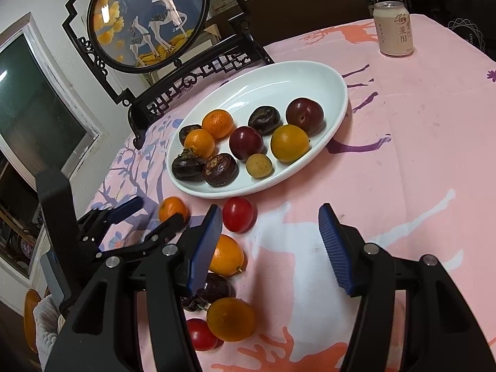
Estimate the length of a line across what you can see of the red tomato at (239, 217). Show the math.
Real size ≈ 3.3 cm
Edge pixels: (239, 196), (239, 232)
Apparent size = 232 − 196 = 36 px
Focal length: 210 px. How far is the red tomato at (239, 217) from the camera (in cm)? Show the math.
Distance = focal length × real size ÷ apparent size = 210 × 3.3 ÷ 36 = 19.2 cm
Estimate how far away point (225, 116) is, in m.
0.279
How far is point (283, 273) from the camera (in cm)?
14.7
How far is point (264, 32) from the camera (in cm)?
101.6
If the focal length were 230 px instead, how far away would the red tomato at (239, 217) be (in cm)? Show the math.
Distance = focal length × real size ÷ apparent size = 230 × 3.3 ÷ 36 = 21.1 cm
